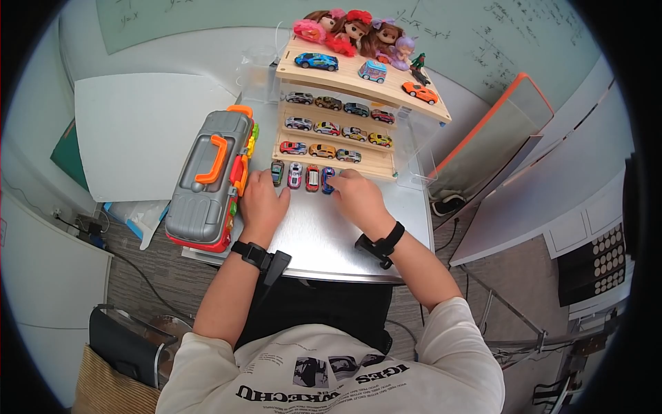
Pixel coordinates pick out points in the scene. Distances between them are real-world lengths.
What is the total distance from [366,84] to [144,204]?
55.91 inches

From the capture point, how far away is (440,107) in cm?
32.8

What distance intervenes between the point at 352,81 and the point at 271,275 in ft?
1.189

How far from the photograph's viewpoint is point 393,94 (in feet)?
1.008

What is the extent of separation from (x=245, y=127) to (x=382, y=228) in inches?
12.53

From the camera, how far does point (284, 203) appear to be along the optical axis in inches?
16.10

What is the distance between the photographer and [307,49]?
315 millimetres

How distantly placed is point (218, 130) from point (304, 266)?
314 mm

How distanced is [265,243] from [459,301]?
15.06 inches

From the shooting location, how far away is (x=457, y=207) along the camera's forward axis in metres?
1.451

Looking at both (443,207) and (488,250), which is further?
(443,207)

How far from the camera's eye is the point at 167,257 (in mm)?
973

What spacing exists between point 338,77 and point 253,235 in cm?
30.7

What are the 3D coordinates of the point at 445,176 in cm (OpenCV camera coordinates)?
(81.3, -19.6, 116.4)

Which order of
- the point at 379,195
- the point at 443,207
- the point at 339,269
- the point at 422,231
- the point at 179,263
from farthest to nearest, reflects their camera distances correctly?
1. the point at 443,207
2. the point at 179,263
3. the point at 422,231
4. the point at 339,269
5. the point at 379,195

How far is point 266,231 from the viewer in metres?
0.371

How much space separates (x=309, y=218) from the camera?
45.8 cm

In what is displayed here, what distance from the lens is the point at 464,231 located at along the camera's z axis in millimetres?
1475

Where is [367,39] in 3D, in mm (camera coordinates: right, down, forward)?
(101, -339, 320)

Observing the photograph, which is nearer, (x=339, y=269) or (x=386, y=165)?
(x=339, y=269)

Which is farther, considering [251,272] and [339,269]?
[339,269]

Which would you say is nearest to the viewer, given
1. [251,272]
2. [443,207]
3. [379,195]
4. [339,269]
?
[251,272]

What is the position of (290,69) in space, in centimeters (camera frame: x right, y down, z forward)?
(-4.1, -21.3, 27.8)
